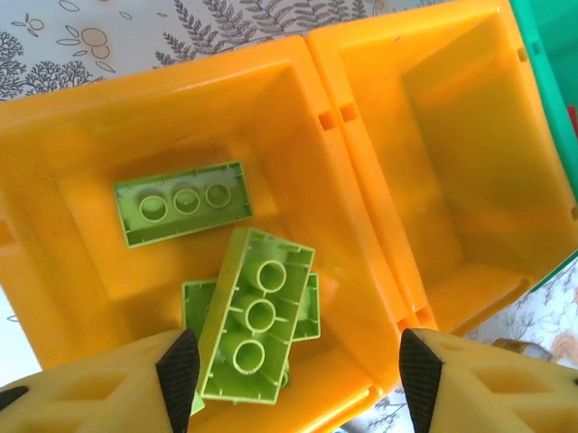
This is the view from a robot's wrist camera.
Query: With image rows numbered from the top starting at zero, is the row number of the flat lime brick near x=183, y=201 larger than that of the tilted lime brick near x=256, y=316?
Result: No
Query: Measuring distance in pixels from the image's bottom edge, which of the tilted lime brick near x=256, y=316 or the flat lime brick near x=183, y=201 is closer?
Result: The tilted lime brick
